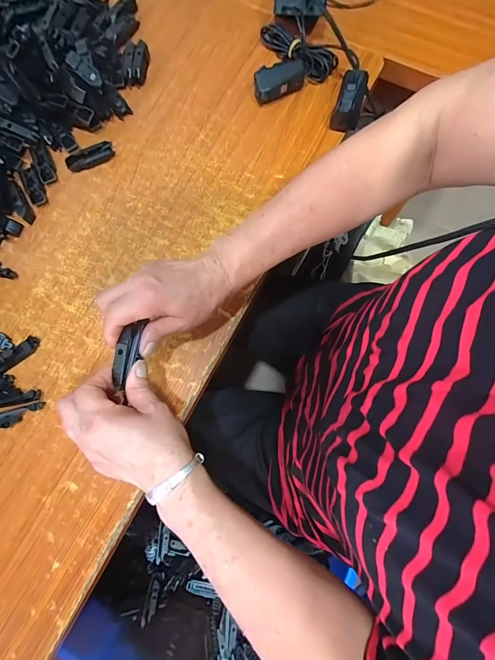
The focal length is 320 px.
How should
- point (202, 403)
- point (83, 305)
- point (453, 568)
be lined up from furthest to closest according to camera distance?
point (202, 403), point (83, 305), point (453, 568)

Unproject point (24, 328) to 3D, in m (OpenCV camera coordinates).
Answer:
(-0.277, -0.001, 0.398)

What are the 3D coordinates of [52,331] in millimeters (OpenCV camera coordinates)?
(-243, 2, 398)

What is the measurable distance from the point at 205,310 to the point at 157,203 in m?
0.212

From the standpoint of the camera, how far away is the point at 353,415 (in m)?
0.261

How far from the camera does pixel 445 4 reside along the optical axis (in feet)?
1.610

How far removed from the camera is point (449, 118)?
23.5 centimetres

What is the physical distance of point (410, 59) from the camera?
18.51 inches

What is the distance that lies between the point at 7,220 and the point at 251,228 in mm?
341

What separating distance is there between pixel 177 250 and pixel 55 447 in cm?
27.7

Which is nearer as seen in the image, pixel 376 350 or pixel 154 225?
pixel 376 350

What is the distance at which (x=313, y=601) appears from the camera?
23.9cm

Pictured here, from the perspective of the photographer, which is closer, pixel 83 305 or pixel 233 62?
pixel 83 305

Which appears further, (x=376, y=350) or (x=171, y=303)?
(x=171, y=303)

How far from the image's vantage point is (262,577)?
236 mm

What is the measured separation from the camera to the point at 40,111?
42.7cm

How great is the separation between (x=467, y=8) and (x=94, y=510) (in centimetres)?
86.3

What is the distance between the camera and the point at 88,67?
42.4cm

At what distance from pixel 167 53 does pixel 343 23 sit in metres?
0.269

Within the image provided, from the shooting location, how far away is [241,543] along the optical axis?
0.247 metres

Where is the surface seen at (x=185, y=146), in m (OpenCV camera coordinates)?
(-0.088, -0.258, 0.452)

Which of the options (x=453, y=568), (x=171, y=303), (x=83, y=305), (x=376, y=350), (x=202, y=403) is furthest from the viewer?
(x=202, y=403)
